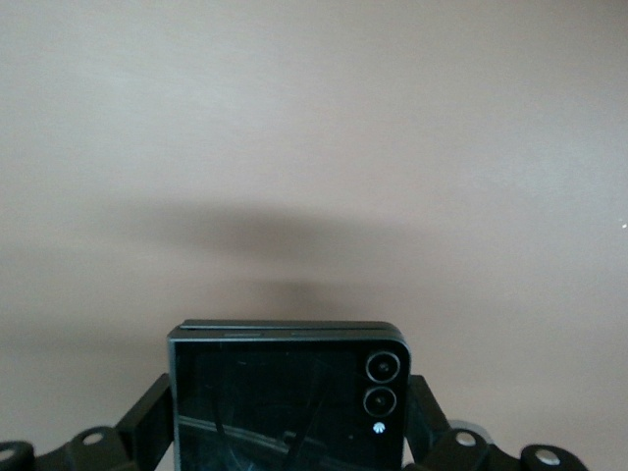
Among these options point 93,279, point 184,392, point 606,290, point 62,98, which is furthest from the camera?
point 606,290

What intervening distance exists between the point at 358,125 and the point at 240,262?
13.5cm

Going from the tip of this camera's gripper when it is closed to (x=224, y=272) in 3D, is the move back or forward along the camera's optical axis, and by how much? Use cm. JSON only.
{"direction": "forward", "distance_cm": 12.2}

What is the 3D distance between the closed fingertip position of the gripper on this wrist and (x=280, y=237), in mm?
142

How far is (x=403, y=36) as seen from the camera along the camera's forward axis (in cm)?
27.5

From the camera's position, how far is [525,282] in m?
0.340

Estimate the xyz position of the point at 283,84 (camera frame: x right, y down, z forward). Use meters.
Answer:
(-0.024, -0.109, 0.266)

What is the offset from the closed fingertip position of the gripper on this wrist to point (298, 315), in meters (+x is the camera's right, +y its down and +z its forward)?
(-0.004, -0.002, 0.141)

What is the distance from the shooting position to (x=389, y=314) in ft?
1.051

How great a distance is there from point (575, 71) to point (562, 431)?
346 mm

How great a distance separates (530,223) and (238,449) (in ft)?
0.987

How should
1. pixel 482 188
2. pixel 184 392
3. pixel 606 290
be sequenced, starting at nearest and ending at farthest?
pixel 184 392
pixel 482 188
pixel 606 290

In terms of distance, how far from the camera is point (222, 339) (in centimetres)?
13.0

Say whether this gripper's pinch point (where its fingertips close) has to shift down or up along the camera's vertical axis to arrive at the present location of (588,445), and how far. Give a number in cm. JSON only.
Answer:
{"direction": "down", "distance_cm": 15.5}

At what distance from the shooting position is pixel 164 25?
24.4 centimetres

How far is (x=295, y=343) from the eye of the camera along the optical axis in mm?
131

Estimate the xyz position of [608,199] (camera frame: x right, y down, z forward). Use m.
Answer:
(0.262, -0.036, 0.338)

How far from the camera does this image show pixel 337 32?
0.872 feet

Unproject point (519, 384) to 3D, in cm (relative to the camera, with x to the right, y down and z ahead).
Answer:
(19.5, 13.9, 36.3)

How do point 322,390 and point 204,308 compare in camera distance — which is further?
point 204,308

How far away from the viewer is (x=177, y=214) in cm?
27.1

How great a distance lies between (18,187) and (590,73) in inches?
17.19

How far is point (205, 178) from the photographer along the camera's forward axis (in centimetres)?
27.0

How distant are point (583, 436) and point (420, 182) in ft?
1.088

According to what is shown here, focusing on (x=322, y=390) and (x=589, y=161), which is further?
(x=589, y=161)

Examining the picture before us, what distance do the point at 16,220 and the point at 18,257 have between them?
0.026 metres

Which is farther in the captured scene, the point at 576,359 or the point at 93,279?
the point at 576,359
